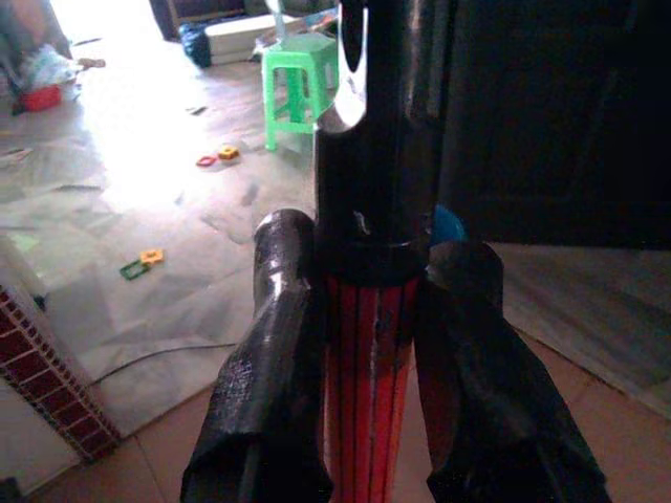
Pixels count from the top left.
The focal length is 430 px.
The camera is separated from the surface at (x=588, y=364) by 957 millimeters.
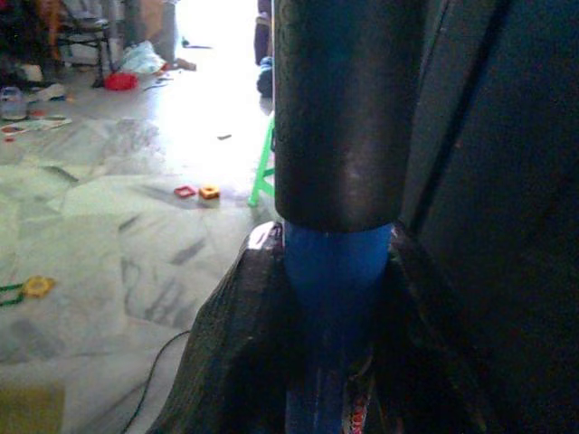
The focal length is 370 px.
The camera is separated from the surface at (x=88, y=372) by 862 millimeters.
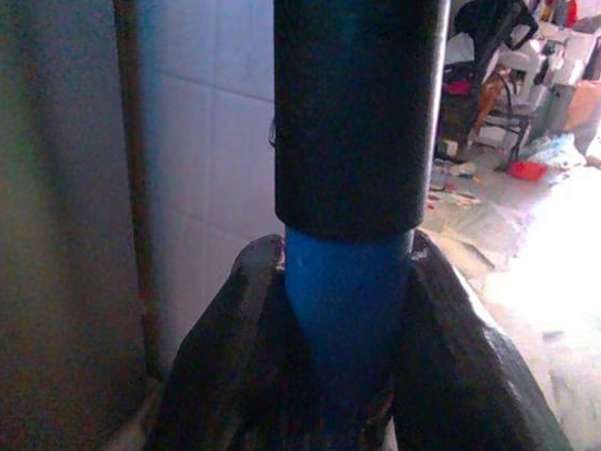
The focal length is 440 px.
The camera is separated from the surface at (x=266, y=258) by 77 millimeters.
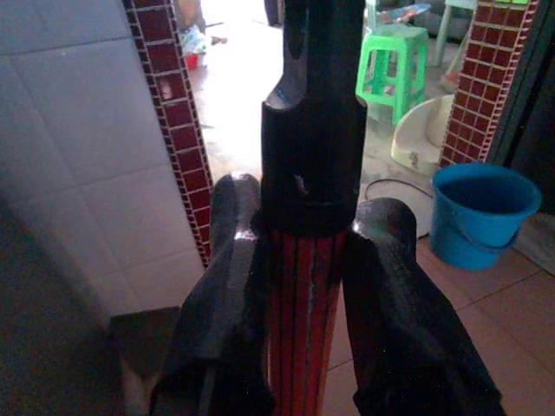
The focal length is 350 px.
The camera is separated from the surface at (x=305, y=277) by 86 millimeters.
